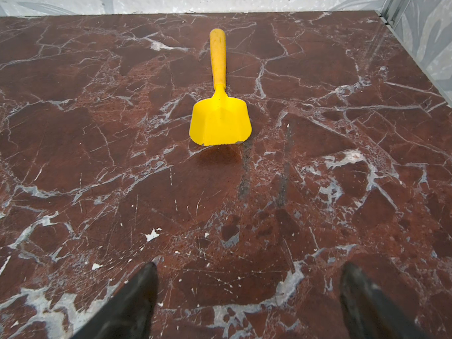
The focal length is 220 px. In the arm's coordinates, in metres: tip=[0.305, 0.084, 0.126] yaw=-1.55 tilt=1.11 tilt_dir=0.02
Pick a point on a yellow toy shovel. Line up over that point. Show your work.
Yellow toy shovel: at (220, 122)
Spot straight below the gripper: (244, 298)
Offset right in the image: about -0.029 m
Offset up in the image: about 0.169 m
Image right, in the arm's axes = (cos(yaw), sin(yaw)) = (cos(-1.55), sin(-1.55)) = (0.021, -1.000)
Image up, in the arm's axes = (-sin(yaw), cos(yaw)) = (1.000, 0.021)
Move = offset right * image right + offset up * image up = -0.029 * (0.021, -1.000) + 0.169 * (1.000, 0.021) = (0.168, 0.033) m
New position = tip + move = (0.305, 0.084) + (0.168, 0.033) = (0.473, 0.117) m
Length of the move = sqrt(0.168^2 + 0.033^2) = 0.171 m
Already lined up (within 0.02 m)? 0.171 >= 0.02, so no
